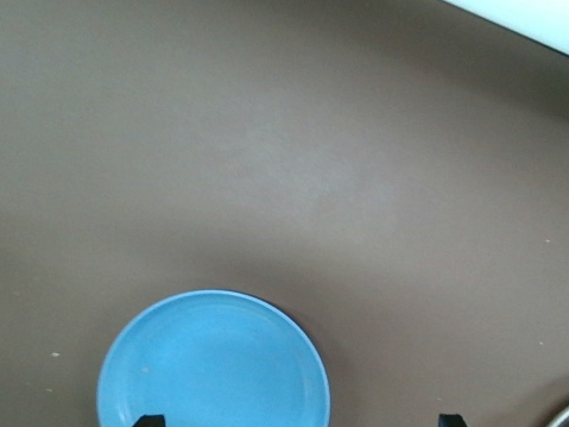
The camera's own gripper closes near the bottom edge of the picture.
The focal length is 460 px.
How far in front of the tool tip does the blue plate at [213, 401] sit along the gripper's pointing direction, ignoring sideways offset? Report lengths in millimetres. 244 millimetres
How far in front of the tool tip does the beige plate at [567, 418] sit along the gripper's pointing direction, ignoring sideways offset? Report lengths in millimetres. 258 millimetres
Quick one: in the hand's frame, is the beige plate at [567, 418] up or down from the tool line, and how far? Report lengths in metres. 0.119 metres down
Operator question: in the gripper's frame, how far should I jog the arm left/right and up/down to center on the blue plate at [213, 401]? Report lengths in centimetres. 9.9 centimetres left and 9.7 centimetres down
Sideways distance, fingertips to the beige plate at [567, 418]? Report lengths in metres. 0.231 metres right
